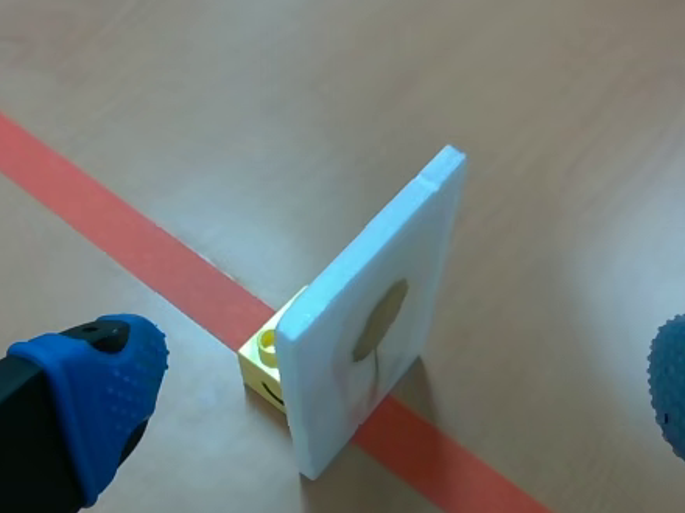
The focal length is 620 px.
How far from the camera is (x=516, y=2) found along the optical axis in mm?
305

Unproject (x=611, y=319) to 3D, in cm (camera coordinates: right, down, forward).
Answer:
(9.1, 2.1, 20.4)

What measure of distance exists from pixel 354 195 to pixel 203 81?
0.274 feet

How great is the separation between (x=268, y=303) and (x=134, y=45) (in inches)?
5.48

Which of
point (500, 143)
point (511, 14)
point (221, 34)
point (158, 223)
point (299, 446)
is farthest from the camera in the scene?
point (511, 14)

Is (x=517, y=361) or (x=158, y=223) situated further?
(x=158, y=223)

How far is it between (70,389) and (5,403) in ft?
0.034

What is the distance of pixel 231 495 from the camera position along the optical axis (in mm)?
164

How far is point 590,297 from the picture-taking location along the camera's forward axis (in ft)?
0.685

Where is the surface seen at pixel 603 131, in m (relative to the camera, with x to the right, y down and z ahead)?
(0.109, -0.052, 0.257)

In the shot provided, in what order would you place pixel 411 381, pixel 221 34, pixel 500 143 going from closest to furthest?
pixel 411 381 < pixel 500 143 < pixel 221 34

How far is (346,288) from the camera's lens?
0.115m

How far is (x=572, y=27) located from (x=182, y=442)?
25.6 cm

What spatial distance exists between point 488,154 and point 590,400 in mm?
105

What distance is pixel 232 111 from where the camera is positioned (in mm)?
249

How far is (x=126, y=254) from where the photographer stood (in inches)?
8.18

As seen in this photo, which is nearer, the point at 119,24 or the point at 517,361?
the point at 517,361

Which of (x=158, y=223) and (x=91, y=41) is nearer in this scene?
(x=158, y=223)

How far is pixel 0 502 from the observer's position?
0.075 m

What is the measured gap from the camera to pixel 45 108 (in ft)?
0.801

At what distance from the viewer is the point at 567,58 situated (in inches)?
11.12

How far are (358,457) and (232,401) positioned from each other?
0.134 ft

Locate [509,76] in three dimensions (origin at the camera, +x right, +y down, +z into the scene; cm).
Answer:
(7.3, -7.8, 27.3)
